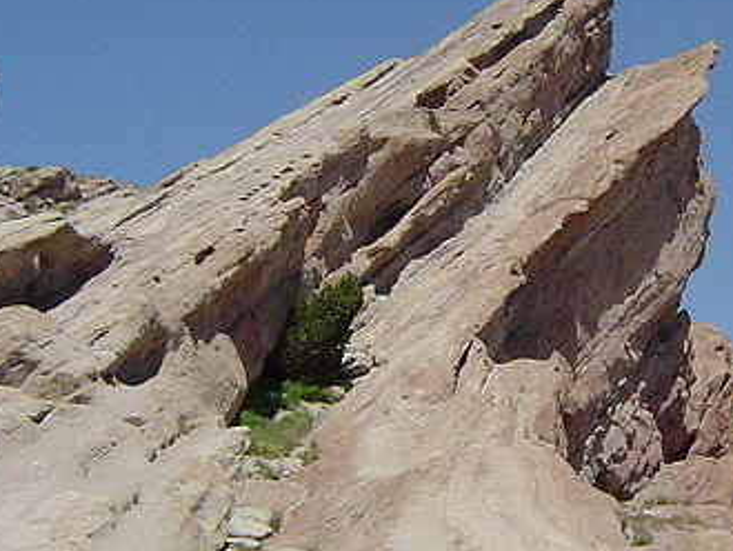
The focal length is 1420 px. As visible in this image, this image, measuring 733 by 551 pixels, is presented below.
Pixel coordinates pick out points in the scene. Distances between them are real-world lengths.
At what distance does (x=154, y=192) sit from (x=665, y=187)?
13424 mm

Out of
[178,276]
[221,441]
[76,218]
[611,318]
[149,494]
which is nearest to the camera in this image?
[149,494]

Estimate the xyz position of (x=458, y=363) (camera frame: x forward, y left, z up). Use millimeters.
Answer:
(26225, -1706, -1620)

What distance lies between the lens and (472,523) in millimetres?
16661

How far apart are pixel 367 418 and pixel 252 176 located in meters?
7.71

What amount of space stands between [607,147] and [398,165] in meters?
5.93

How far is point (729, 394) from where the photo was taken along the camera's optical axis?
40760 mm

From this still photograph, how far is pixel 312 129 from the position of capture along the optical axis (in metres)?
33.3

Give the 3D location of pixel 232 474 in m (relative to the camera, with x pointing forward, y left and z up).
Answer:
(17.47, 1.60, -2.41)

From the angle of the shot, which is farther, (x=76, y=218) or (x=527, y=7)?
(x=527, y=7)

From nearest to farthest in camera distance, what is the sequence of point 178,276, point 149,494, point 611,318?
1. point 149,494
2. point 178,276
3. point 611,318

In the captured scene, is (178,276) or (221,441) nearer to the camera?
(221,441)

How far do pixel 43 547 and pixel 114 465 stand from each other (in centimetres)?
322

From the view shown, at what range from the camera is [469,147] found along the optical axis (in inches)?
1339

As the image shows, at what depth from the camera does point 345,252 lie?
30611mm

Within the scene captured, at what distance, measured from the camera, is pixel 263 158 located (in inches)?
1235

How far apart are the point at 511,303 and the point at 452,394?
563cm

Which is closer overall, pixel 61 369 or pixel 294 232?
pixel 61 369

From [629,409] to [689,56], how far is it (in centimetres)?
1025

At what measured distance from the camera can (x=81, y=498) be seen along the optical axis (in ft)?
46.5

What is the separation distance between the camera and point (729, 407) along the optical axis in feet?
133

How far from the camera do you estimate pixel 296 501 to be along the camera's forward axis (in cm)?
2026

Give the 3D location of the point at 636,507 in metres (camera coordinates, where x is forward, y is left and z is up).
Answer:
(32.31, -6.23, -5.38)
